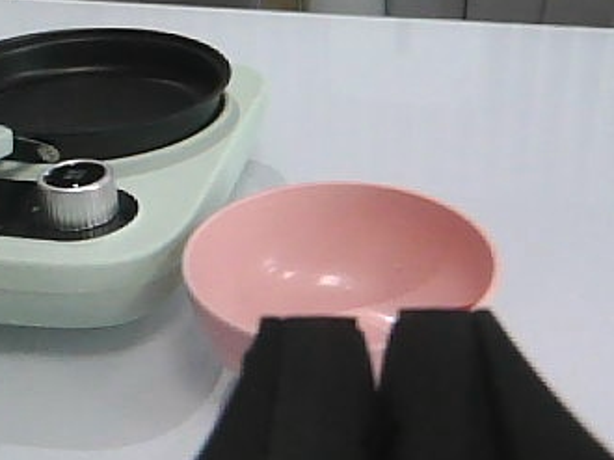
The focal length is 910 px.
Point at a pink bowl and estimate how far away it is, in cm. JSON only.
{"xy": [306, 250], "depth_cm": 43.6}
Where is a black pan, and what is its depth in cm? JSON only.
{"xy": [86, 92], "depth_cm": 55.4}
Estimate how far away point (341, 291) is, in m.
0.43
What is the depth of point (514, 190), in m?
0.57
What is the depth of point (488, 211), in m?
0.55
